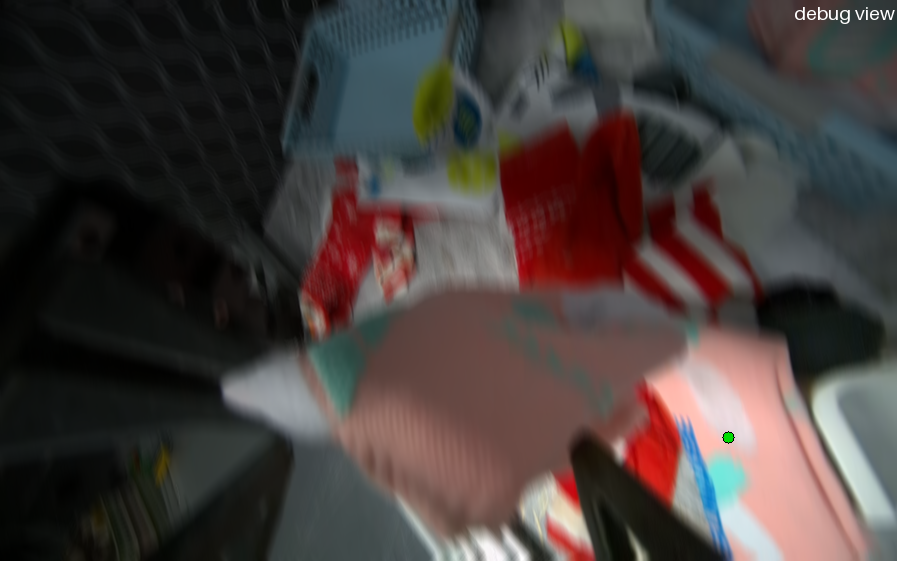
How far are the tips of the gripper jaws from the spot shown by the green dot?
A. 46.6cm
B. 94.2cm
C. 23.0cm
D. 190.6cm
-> C.
